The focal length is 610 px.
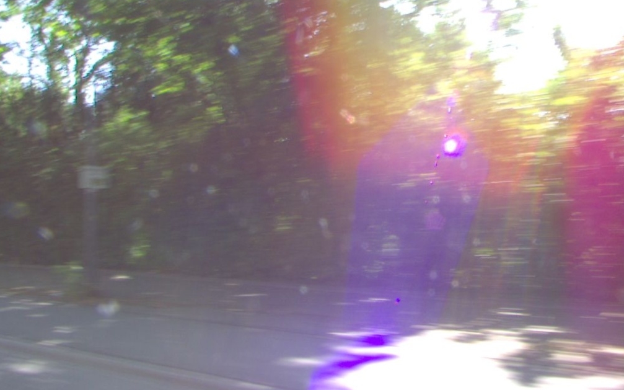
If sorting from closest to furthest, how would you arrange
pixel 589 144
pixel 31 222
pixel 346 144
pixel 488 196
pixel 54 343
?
1. pixel 54 343
2. pixel 589 144
3. pixel 488 196
4. pixel 346 144
5. pixel 31 222

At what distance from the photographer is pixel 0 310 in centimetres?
1151

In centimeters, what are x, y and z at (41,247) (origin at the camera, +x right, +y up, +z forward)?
(-839, -163, 2093)

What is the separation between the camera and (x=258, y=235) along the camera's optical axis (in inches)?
560

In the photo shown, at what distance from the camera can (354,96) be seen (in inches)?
498

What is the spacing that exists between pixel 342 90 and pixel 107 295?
6.01 meters

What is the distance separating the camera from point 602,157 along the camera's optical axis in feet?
30.9

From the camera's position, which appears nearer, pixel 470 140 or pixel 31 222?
pixel 470 140

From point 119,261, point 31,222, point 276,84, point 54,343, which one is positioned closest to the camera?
point 54,343

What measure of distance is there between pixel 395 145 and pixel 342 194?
4.74 feet

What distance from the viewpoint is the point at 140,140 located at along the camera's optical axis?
54.4 feet

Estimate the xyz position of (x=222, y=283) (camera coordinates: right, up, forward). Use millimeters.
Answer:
(-2042, -2001, 14739)

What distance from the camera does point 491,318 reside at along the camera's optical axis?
28.8ft

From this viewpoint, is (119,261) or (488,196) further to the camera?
(119,261)

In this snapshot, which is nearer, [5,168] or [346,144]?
[346,144]

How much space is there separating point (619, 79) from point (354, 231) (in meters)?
5.83

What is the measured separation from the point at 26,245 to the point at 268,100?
1296cm

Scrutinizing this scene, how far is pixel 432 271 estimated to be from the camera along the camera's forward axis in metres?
11.4

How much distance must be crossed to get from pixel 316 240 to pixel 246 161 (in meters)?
2.95

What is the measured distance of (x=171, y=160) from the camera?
52.7 ft

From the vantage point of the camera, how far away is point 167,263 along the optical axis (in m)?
16.9

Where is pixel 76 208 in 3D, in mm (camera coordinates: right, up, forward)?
(-6646, -378, 18910)

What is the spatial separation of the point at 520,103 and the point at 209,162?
735 cm
